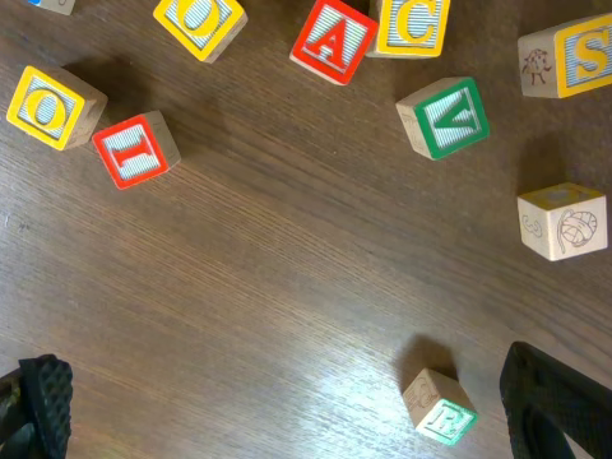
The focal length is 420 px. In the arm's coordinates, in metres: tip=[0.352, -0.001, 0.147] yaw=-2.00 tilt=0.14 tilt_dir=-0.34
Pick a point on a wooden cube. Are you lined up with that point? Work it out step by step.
Wooden cube: at (574, 52)
Where the gripper would land: (275, 203)
Offset right in the image ≈ 0.135 m
Offset up in the image ≈ 0.082 m
Image right, in the arm's axes = (cos(yaw), sin(yaw)) = (cos(-2.00), sin(-2.00)) = (-0.416, -0.909)
Image up, in the arm's axes = (-sin(yaw), cos(yaw)) = (0.909, -0.416)
Move = offset right × image right + offset up × image up = 0.135 × (-0.416, -0.909) + 0.082 × (0.909, -0.416) = (0.018, -0.157) m
New position = tip + move = (0.352, -0.001) + (0.018, -0.157) = (0.370, -0.158) m
Distance to move = √(0.018² + (-0.157)²) = 0.158 m
Lined up (within 0.02 m)? 0.158 ≥ 0.02, so no
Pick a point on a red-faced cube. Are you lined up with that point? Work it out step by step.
Red-faced cube: at (339, 31)
Where the gripper would land: (275, 203)
Offset right in the image ≈ 0.027 m
Offset up in the image ≈ 0.089 m
Image right, in the arm's axes = (cos(yaw), sin(yaw)) = (cos(-2.00), sin(-2.00)) = (-0.416, -0.909)
Image up, in the arm's axes = (-sin(yaw), cos(yaw)) = (0.909, -0.416)
Move = offset right × image right + offset up × image up = 0.027 × (-0.416, -0.909) + 0.089 × (0.909, -0.416) = (0.070, -0.062) m
New position = tip + move = (0.352, -0.001) + (0.070, -0.062) = (0.422, -0.063) m
Distance to move = √(0.070² + (-0.062)²) = 0.094 m
Lined up (within 0.02 m)? 0.094 ≥ 0.02, so no
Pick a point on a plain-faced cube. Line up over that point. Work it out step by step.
Plain-faced cube: at (435, 399)
Where the gripper would land: (275, 203)
Offset right in the image ≈ 0.102 m
Offset up in the image ≈ -0.119 m
Image right, in the arm's axes = (cos(yaw), sin(yaw)) = (cos(-2.00), sin(-2.00)) = (-0.416, -0.909)
Image up, in the arm's axes = (-sin(yaw), cos(yaw)) = (0.909, -0.416)
Move = offset right × image right + offset up × image up = 0.102 × (-0.416, -0.909) + (-0.119) × (0.909, -0.416) = (-0.151, -0.043) m
New position = tip + move = (0.352, -0.001) + (-0.151, -0.043) = (0.201, -0.044) m
Distance to move = √((-0.151)² + (-0.043)²) = 0.157 m
Lined up to begin with (within 0.02 m)? 0.157 ≥ 0.02, so no
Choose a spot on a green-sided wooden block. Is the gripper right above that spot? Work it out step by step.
Green-sided wooden block: at (441, 112)
Where the gripper would land: (275, 203)
Offset right in the image ≈ 0.078 m
Offset up in the image ≈ 0.055 m
Image right, in the arm's axes = (cos(yaw), sin(yaw)) = (cos(-2.00), sin(-2.00)) = (-0.416, -0.909)
Image up, in the arm's axes = (-sin(yaw), cos(yaw)) = (0.909, -0.416)
Move = offset right × image right + offset up × image up = 0.078 × (-0.416, -0.909) + 0.055 × (0.909, -0.416) = (0.018, -0.094) m
New position = tip + move = (0.352, -0.001) + (0.018, -0.094) = (0.370, -0.095) m
Distance to move = √(0.018² + (-0.094)²) = 0.096 m
Lined up (within 0.02 m)? 0.096 ≥ 0.02, so no
